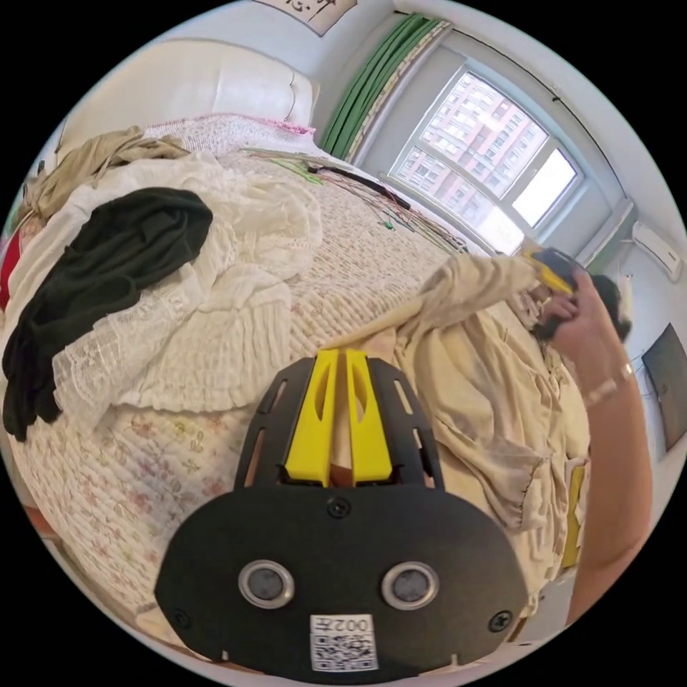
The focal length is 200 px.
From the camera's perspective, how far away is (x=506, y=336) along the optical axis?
36.4 centimetres

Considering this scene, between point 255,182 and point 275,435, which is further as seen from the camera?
point 255,182

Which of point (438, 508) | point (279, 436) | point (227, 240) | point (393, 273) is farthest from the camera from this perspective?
point (393, 273)

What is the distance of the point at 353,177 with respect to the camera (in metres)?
0.724

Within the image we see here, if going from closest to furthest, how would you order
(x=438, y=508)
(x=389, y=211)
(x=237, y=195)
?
(x=438, y=508) < (x=237, y=195) < (x=389, y=211)

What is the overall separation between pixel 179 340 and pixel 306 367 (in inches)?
3.18

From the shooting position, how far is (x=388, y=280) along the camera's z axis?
1.020ft

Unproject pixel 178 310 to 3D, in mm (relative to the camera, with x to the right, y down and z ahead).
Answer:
(-98, -22, 91)

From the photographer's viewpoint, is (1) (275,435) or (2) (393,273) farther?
(2) (393,273)

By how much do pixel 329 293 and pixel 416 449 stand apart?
17.3 centimetres

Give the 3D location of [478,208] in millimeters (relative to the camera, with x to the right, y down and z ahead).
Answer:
(1352, -1467, 1530)

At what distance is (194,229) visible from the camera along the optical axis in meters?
0.118

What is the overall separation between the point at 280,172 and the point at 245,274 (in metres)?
0.574

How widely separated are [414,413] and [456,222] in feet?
7.274

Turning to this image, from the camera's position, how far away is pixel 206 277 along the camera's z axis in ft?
0.395

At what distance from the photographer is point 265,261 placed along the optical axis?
6.92 inches

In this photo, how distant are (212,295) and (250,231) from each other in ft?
0.302

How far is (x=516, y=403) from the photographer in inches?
9.58

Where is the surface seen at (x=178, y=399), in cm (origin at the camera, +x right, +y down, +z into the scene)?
(-9.8, 2.9, 9.1)

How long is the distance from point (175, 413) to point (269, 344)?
81 millimetres

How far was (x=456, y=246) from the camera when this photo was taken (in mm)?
680

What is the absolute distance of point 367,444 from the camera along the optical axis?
0.069 m

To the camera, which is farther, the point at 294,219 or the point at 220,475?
the point at 294,219
